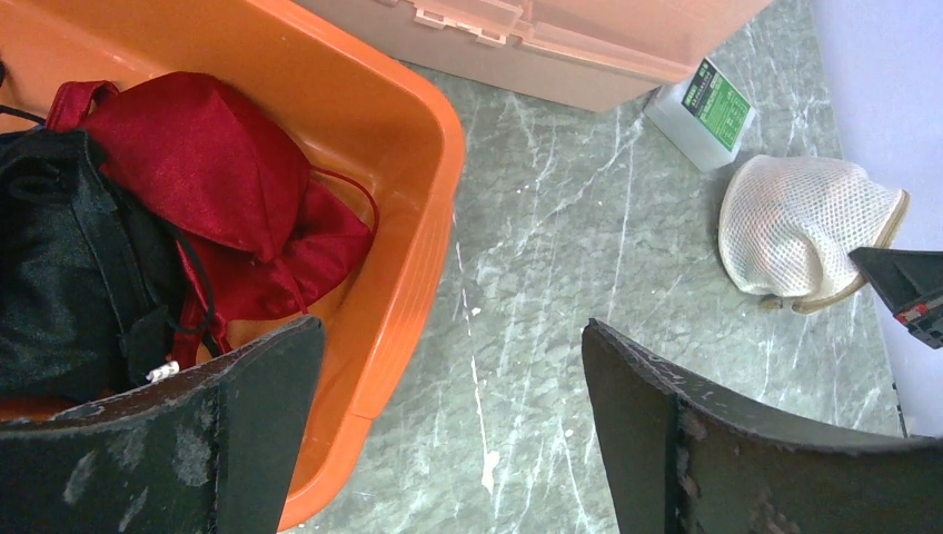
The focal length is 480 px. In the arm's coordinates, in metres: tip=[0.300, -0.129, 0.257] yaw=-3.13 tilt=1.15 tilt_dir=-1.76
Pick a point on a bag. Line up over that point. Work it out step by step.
Bag: pixel (92, 283)
Where the gripper would land: (357, 348)
Gap right in the image ~ -0.133 m
Gap up in the image ~ 0.028 m
Image right, in the arm's axes = (cos(yaw), sin(yaw)) = (cos(-3.13), sin(-3.13)) = (-1.000, -0.012)
Image up, in the arm's axes = (-sin(yaw), cos(yaw)) = (0.012, -1.000)
Move = gap right * image right + gap up * image up = -0.133 * (-1.000, -0.012) + 0.028 * (0.012, -1.000) = (0.133, -0.026) m
Goal = tip + move = (0.300, -0.129) + (0.133, -0.026) = (0.433, -0.155) m
Distance to move = sqrt(0.133**2 + (-0.026)**2) = 0.136 m
Already lined up (within 0.02 m)? 0.136 >= 0.02, so no
